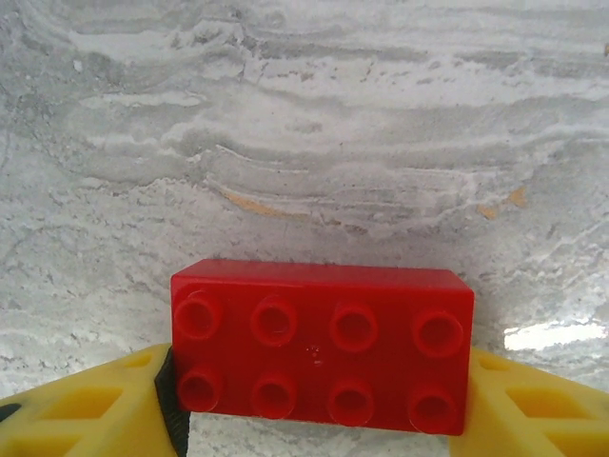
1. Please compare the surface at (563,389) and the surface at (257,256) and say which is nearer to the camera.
The surface at (563,389)
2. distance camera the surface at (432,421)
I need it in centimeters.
About 7.4 centimeters
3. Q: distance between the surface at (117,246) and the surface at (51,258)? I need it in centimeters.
About 2.1 centimeters
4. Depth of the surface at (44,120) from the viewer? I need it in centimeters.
About 10.0 centimeters
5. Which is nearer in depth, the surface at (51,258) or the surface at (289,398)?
The surface at (289,398)
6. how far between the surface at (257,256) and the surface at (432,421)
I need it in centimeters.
About 5.4 centimeters
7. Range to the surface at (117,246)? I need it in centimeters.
About 10.1 centimeters
